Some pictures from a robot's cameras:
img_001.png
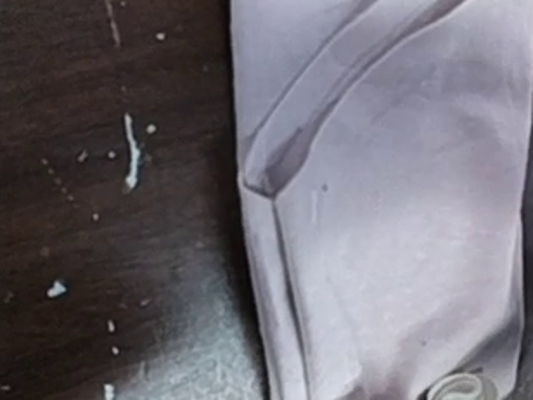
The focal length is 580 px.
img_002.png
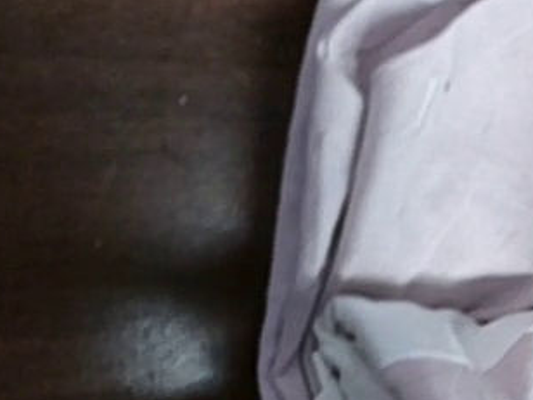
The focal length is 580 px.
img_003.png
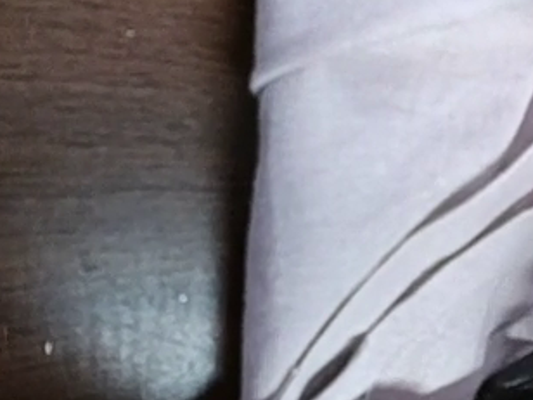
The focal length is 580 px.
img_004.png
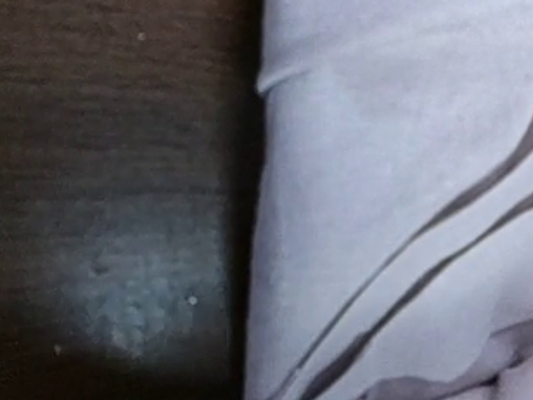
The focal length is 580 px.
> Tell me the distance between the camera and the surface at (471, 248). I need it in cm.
It's 9.9 cm away.
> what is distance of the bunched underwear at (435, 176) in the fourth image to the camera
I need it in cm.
9.1 cm, roughly.
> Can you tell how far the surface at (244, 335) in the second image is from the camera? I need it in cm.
The depth is 9.9 cm.
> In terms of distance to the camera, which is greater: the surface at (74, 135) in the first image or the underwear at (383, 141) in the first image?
The underwear at (383, 141) in the first image.
